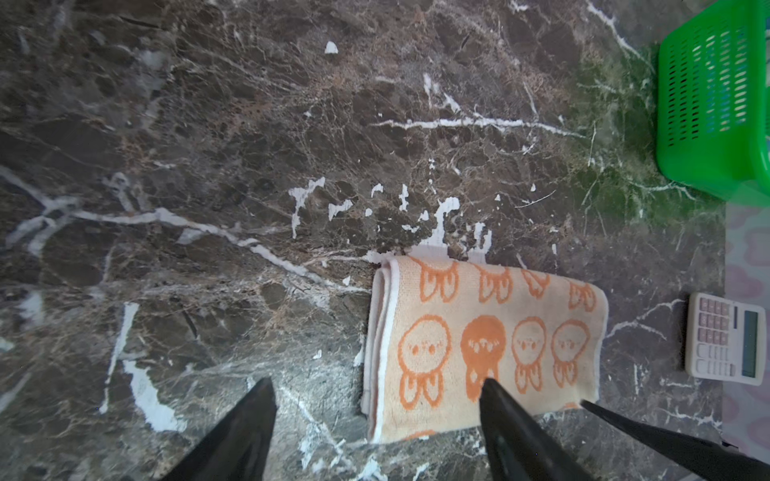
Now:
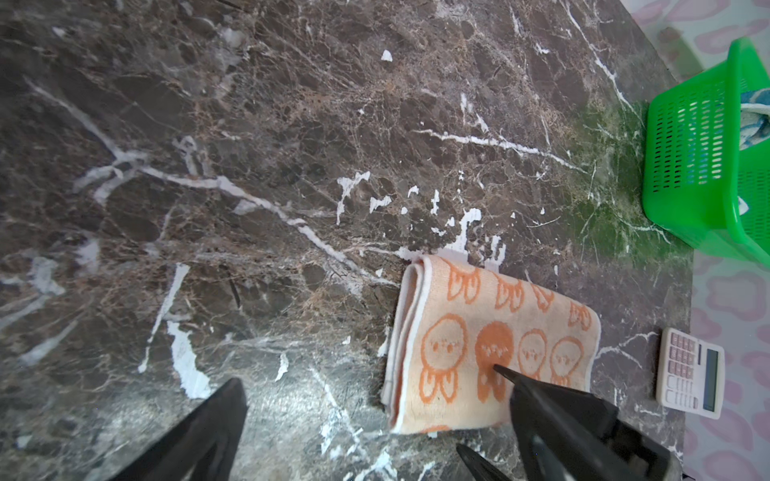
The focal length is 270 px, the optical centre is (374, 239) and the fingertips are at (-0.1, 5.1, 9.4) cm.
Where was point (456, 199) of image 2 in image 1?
[428, 190]
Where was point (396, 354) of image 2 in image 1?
[372, 362]
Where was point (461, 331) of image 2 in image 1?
[443, 330]
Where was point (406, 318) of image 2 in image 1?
[378, 325]
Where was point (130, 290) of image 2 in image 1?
[80, 336]
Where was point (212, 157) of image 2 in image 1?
[147, 190]
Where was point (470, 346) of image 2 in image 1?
[454, 345]
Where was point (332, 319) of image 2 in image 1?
[299, 335]
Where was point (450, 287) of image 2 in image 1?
[423, 288]
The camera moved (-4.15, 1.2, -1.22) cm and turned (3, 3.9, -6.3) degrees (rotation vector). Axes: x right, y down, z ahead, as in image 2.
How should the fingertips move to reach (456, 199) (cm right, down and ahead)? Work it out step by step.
In image 1: (428, 190)
Lens distortion: small
Corrected for the turn = (428, 190) rotated by (-3, -3.9, 6.3) degrees = (413, 210)
Parallax in x = 413 − 456 = -43 px
Pixels from centre = 413 − 374 = 39 px
Depth = (focal length × move right − pixels from centre × move ahead) ÷ parallax = (270 × (-4.15) − 39 × (-1.22)) ÷ (-43) = (-1120.5 − (-47.58)) ÷ (-43) = -1072.92 ÷ (-43) = 25.0 cm
Right of the camera ≈ 7.5 cm
Down from the camera ≈ -3.4 cm
Offset = (right, down, depth) − fingertips = (7.5, -3.4, 25.0) − (-0.1, 5.1, 9.4) = (7.6, -8.5, 15.6) cm
Between the fingers? no
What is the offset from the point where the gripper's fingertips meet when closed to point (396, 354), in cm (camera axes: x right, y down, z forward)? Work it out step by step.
In image 1: (372, 362)
Lens distortion: small
Corrected for the turn = (372, 362) rotated by (-3, -3.9, 6.3) degrees = (339, 378)
Parallax in x = 339 − 396 = -57 px
Pixels from centre = 339 − 374 = -35 px
Depth = (focal length × move right − pixels from centre × move ahead) ÷ parallax = (270 × (-4.15) − (-35) × (-1.22)) ÷ (-57) = (-1120.5 − 42.7) ÷ (-57) = -1163.2 ÷ (-57) = 20.4 cm
Right of the camera ≈ 1.7 cm
Down from the camera ≈ 8.1 cm
Offset = (right, down, depth) − fingertips = (1.7, 8.1, 20.4) − (-0.1, 5.1, 9.4) = (1.8, 3.0, 11.0) cm
Between the fingers? no
